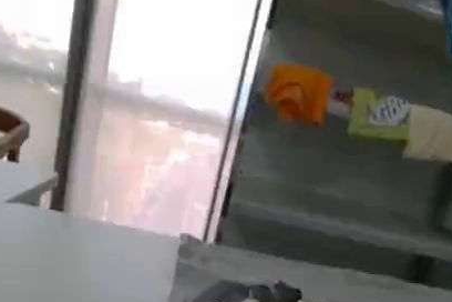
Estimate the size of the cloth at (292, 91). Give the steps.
Real size ~ 18.6 cm
Edges: (266, 86), (327, 99)
Size in pixels = sqrt((327 - 266)**2 + (99 - 86)**2) = 62 px
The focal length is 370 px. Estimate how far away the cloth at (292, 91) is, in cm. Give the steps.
Distance = focal length * real size / size in pixels = 370 * 18.6 / 62 = 111.0 cm
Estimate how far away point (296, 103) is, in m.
1.050
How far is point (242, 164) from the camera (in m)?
1.490
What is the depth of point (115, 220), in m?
1.728
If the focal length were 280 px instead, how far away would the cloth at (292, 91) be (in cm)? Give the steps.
Distance = focal length * real size / size in pixels = 280 * 18.6 / 62 = 84.0 cm
